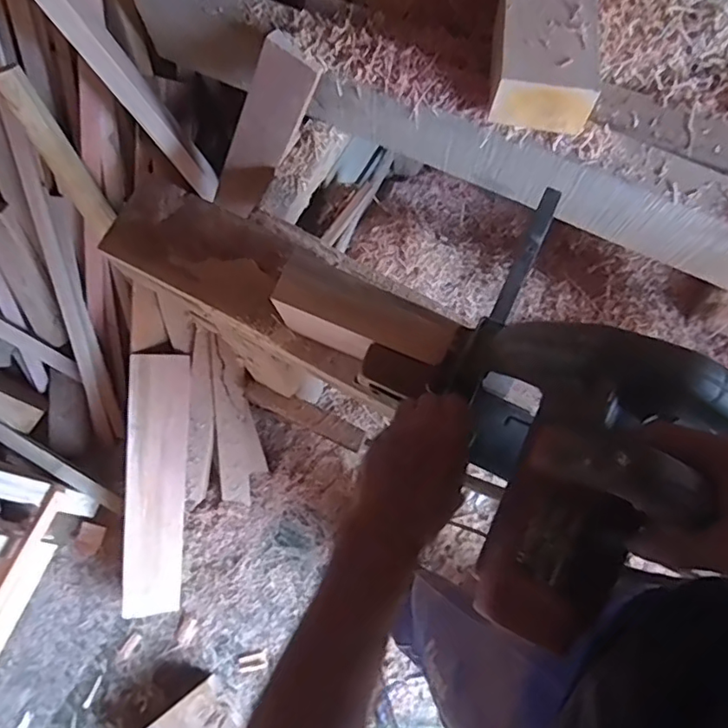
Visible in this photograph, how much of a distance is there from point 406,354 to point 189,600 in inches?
36.54

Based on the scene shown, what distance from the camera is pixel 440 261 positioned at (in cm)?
124.8

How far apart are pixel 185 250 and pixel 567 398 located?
0.46 meters

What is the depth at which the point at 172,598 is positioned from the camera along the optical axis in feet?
3.90

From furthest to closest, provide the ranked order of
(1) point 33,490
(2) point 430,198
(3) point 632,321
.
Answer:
(2) point 430,198 > (3) point 632,321 > (1) point 33,490

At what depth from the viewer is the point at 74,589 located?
47.51 inches

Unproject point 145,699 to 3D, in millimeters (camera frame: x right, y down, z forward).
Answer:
(-443, 679, 1149)

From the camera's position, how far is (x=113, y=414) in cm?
121.8

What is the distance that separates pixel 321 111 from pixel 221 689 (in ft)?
3.58

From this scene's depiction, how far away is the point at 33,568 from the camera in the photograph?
117.1cm

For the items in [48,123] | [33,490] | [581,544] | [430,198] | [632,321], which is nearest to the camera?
[581,544]

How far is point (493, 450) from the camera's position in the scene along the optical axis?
0.50 meters

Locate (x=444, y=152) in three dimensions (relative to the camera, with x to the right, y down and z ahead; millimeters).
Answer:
(110, -289, 778)

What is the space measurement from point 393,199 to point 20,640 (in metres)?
1.26

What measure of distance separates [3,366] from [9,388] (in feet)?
0.17

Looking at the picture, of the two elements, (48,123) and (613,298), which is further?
(613,298)

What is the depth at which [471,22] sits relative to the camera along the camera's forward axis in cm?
77.7

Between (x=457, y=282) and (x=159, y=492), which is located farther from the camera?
(x=457, y=282)

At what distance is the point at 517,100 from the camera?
647 millimetres

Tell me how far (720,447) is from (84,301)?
1103mm

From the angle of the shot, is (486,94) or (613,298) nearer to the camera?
(486,94)

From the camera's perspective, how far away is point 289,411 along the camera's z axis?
1048 millimetres

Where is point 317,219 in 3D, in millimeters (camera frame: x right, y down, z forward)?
(-85, -265, 1043)
